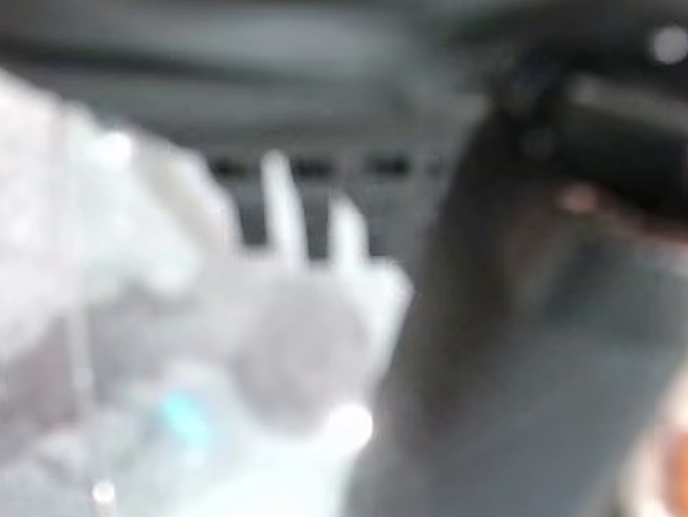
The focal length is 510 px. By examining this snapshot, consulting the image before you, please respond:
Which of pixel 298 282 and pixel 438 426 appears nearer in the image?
pixel 438 426

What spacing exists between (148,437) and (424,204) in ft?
0.525

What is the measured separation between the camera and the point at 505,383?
58mm

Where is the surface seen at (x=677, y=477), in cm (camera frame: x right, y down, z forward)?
(22.7, 14.9, 32.8)

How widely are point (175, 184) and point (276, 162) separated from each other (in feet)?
0.534

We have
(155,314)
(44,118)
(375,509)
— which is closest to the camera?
(375,509)

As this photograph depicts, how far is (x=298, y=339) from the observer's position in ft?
0.851

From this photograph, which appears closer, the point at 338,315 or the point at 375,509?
the point at 375,509

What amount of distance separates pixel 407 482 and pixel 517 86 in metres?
0.056

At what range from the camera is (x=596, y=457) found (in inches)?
2.31

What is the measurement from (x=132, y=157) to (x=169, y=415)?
123 millimetres

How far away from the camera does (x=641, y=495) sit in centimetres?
29.8

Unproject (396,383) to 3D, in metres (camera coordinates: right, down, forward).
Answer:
(0.008, 0.019, 0.074)

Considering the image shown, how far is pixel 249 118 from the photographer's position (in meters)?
0.073

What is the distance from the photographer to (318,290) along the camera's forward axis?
275 mm

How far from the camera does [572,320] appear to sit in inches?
2.04

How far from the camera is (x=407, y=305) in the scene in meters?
0.073

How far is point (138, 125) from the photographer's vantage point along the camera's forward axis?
74 mm

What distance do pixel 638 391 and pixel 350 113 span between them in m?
0.050

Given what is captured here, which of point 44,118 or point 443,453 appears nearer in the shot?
point 443,453

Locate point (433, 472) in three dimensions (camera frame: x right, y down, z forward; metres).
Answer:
(0.013, 0.031, 0.070)

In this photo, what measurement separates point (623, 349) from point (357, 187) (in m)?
0.094

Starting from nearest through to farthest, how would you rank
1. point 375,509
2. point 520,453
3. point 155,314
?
point 520,453 → point 375,509 → point 155,314
